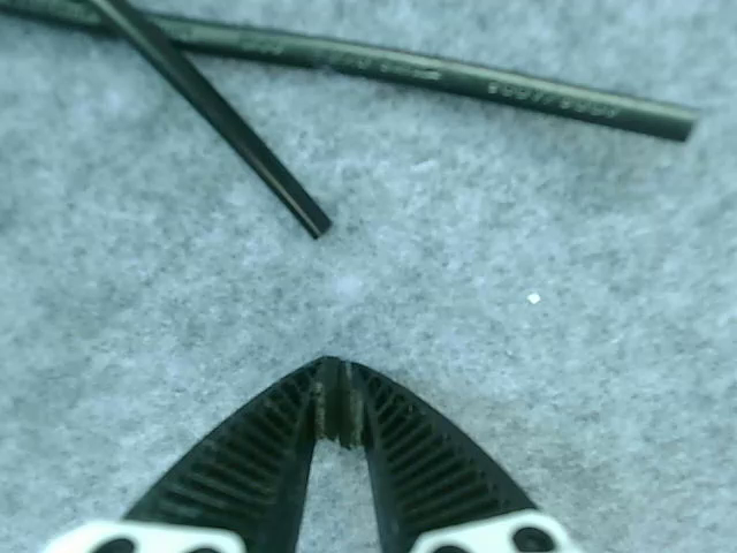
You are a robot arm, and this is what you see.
> Can you tell how far pixel [599, 480] is from the camera? Answer in a sentence.
The camera is 5.0 in from pixel [599, 480].
> Pixel [120, 379] — depth? Tell me briefly.
4.6 in, roughly.
> Pixel [301, 400] and pixel [599, 480]: distance? Tell me briefly.
3.0 in
> Tell me the distance between the camera and pixel [301, 400]. Tell me briefly.
Roughly 4.0 in.
> What distance separates pixel [285, 112] from pixel [120, 379]? Tell me briefly.
Estimated: 2.8 in.
